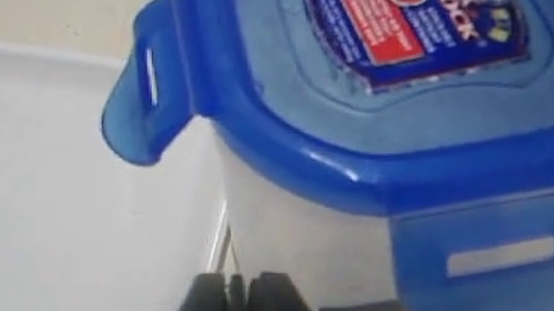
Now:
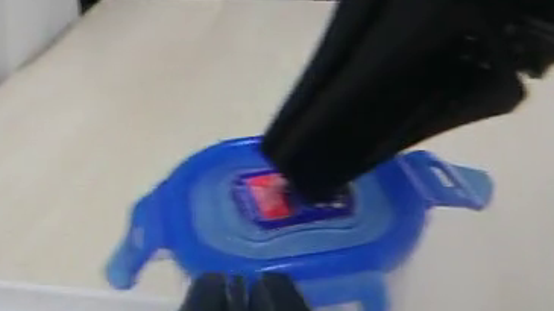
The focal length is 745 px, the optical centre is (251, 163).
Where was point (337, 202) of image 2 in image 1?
[499, 28]
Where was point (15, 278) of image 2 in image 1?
out of view
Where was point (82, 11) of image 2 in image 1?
out of view
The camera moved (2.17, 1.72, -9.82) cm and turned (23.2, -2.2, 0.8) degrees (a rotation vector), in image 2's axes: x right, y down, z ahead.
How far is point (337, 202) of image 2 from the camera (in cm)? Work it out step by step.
In image 1: (499, 28)
Lens distortion: small
Without the rotation = (499, 28) rotated by (-23.2, 2.2, -0.8) degrees = (534, 330)
Disparity in x = 534 - 337 = 197 px
Pixels from centre = 534 - 251 = 283 px
Depth = (focal length × move right - pixels from centre × move ahead) / disparity = (745 × 2.17 - 283 × (-9.82)) / 197 = (1616.65 - (-2779.06)) / 197 = 4395.71 / 197 = 22.3 cm
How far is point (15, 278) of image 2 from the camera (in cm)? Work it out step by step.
In image 1: out of view, so can't triangulate
Depth by eye ≈ 47.8 cm
